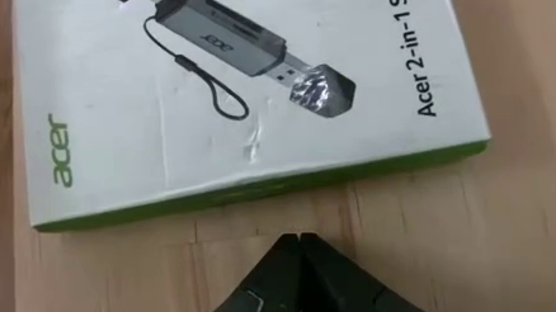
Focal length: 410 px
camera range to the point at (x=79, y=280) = 11.3 centimetres.
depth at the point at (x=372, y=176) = 11.1 centimetres.
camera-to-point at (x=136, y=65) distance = 10.9 centimetres.
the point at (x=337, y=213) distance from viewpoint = 11.1 centimetres.
